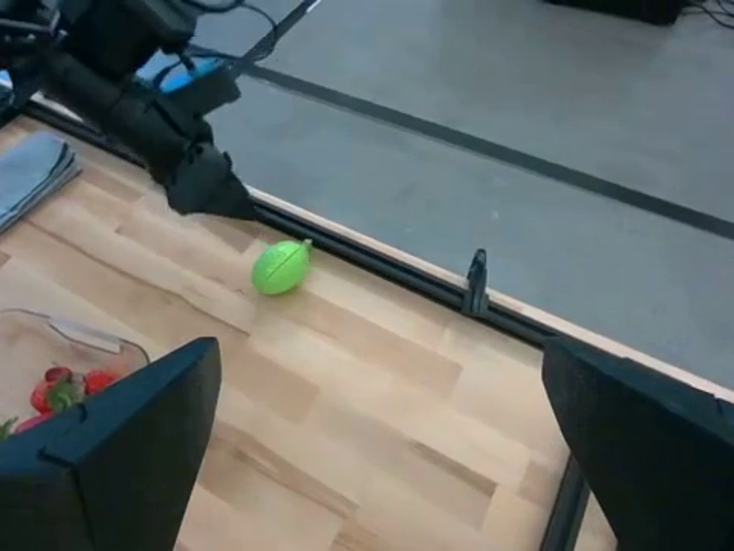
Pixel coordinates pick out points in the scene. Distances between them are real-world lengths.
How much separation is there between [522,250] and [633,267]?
0.338 meters

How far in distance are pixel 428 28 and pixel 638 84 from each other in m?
0.917

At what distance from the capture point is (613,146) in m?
1.855

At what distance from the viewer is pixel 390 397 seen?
0.486 m

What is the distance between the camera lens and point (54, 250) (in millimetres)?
585

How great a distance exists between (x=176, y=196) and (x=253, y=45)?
6.951 ft

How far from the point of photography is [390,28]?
7.444 ft

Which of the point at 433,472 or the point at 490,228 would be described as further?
the point at 490,228

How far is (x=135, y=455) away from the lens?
6.9 cm

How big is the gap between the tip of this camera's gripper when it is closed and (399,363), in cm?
40.2

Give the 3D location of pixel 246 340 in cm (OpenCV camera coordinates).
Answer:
(-12.6, 6.8, 52.0)

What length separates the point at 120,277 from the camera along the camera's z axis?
56.2 cm

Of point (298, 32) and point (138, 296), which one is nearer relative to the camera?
point (138, 296)

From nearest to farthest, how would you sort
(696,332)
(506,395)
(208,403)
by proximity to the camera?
(208,403)
(506,395)
(696,332)

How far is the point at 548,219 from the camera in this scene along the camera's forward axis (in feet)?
5.450

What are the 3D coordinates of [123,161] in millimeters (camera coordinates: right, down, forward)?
(-332, -155, 663)

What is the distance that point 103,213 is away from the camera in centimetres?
61.3

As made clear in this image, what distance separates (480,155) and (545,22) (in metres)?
0.924

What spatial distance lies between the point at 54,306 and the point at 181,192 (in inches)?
11.25

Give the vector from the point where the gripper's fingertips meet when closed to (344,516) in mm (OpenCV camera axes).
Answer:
(-26, 190, 320)

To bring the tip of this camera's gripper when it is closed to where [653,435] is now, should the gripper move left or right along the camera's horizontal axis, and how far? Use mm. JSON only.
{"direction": "right", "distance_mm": 38}

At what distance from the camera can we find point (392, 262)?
0.556m

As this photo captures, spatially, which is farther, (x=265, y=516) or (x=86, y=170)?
(x=86, y=170)

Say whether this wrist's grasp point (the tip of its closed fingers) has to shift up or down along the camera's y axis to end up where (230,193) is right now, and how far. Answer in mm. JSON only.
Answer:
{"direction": "up", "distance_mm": 90}

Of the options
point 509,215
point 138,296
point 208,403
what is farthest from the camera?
point 509,215

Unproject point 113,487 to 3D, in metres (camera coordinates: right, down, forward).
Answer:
(-0.033, 0.028, 0.064)

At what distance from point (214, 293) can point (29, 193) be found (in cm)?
29.2
